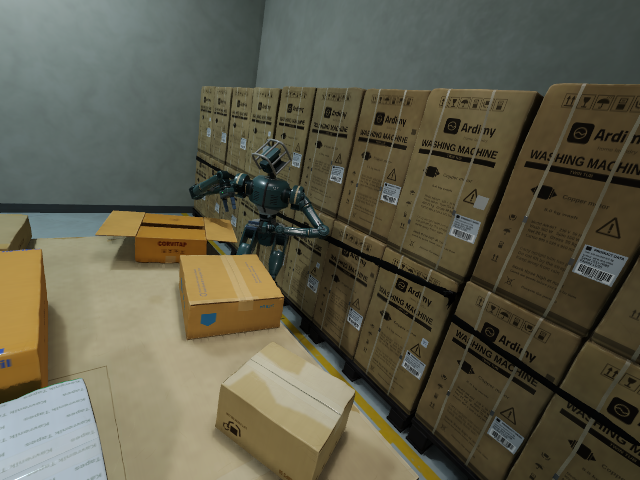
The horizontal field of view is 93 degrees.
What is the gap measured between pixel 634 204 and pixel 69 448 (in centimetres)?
166.0

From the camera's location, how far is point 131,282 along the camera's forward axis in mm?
1445

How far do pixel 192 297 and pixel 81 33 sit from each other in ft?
13.873

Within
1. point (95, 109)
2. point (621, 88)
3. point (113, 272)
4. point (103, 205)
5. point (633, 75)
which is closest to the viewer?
point (621, 88)

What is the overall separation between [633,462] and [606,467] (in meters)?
0.095

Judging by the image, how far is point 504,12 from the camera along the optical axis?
2110 mm

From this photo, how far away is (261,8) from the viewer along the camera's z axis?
4568 mm

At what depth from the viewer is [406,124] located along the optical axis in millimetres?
1778

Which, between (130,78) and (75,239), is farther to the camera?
(130,78)

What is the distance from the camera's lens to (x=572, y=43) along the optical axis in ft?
6.026

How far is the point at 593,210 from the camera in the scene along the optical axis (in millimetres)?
1149

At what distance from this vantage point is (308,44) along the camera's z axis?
12.523 feet

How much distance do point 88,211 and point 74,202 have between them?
7.50 inches

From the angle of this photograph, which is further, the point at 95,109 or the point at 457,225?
the point at 95,109

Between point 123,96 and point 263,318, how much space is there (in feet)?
13.792

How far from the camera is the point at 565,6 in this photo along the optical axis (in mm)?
1853

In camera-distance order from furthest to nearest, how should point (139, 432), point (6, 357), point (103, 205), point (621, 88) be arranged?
point (103, 205) → point (621, 88) → point (139, 432) → point (6, 357)

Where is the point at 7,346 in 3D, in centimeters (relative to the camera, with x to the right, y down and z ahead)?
(-72.0, 24.5, 69.8)

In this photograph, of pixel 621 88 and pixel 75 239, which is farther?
pixel 75 239

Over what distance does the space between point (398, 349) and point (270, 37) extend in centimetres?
469.2

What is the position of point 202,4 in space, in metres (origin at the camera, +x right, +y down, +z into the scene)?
(-1.597, -3.200, 4.119)

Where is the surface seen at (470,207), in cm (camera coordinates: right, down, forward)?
(74.1, -16.0, 149.3)

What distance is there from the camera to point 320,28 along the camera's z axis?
3.624 m
